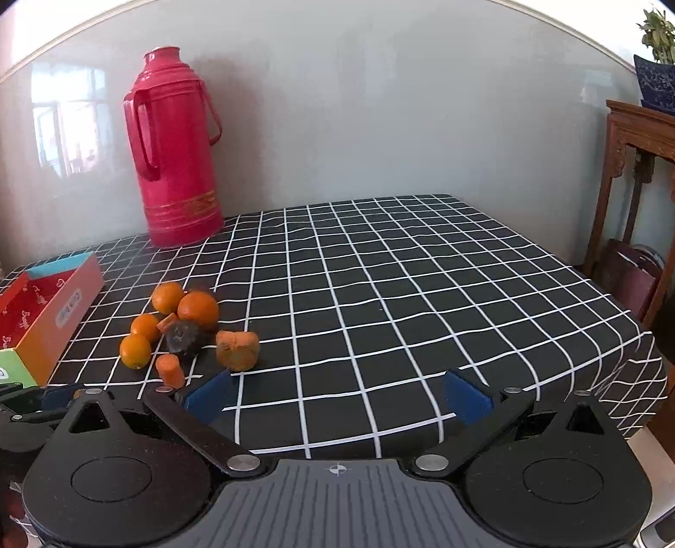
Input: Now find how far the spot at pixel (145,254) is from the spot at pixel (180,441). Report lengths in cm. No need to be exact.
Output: 52
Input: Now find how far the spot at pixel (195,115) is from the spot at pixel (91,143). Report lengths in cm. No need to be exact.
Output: 31
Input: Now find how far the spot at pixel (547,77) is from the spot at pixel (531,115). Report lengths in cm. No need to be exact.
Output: 14
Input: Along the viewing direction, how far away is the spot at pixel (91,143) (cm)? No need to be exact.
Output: 50
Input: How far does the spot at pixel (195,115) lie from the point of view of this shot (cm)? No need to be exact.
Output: 44
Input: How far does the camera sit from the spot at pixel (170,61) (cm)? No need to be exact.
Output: 39
